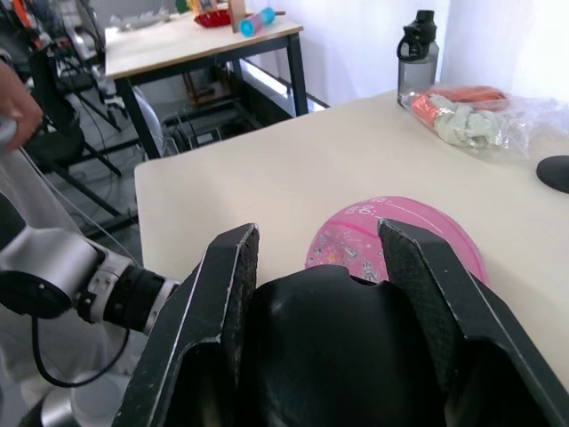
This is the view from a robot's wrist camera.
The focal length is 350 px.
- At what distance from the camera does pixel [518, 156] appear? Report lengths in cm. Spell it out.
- Fifty-nine centimetres.
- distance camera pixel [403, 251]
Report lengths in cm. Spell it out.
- Eight centimetres.
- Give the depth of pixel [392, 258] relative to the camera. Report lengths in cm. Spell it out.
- Nine centimetres.
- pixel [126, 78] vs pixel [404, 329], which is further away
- Pixel [126, 78].
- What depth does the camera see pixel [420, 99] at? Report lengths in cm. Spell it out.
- Seventy-three centimetres.
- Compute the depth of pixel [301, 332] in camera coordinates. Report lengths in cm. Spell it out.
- Seven centimetres.
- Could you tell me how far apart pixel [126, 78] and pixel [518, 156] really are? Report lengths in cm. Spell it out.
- One hundred thirty centimetres.
